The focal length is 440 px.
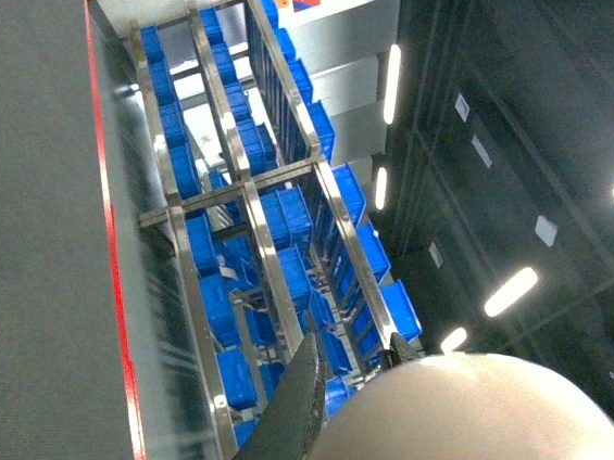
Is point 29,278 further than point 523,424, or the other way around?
point 29,278

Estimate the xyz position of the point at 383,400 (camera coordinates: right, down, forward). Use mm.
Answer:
(13, 30, 77)

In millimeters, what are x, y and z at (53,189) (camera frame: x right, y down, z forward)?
(-313, -50, 542)

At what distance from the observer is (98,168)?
27.64 inches

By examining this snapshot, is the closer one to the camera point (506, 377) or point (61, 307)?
point (506, 377)

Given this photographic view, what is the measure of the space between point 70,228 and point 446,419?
22.63 inches

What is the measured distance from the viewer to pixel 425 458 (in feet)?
0.209

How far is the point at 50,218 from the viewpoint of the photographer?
1.668 ft

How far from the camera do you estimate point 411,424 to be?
70 millimetres

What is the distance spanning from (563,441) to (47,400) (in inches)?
17.34

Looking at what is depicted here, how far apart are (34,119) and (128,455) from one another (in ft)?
1.397

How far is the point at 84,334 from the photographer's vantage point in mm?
488

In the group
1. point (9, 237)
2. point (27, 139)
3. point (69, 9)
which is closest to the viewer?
point (9, 237)

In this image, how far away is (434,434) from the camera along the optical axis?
0.067 meters

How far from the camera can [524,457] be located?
61mm

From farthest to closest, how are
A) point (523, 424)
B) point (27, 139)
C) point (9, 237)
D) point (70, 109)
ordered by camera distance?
point (70, 109) → point (27, 139) → point (9, 237) → point (523, 424)

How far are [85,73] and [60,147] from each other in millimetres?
269

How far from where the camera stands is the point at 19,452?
1.098 feet

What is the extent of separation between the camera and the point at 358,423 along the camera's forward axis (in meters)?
0.075

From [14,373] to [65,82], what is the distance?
19.93 inches

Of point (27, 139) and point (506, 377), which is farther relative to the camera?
point (27, 139)

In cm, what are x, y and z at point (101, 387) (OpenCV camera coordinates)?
(-22.9, 17.7, 48.1)

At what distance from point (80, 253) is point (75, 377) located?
0.169 metres
